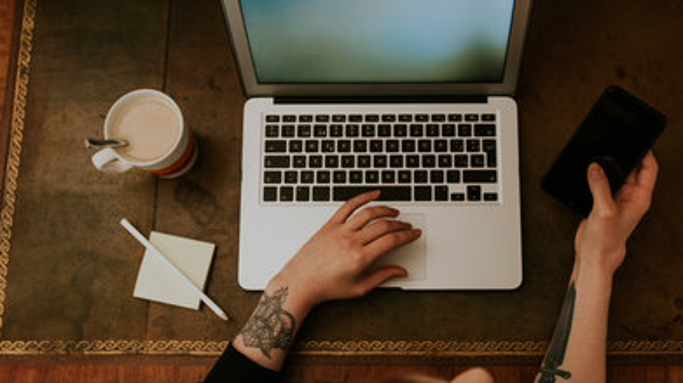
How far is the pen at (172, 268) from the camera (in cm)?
89.5
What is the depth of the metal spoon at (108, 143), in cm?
86.2
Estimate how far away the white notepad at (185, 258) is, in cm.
90.2
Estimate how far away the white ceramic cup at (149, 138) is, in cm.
88.9
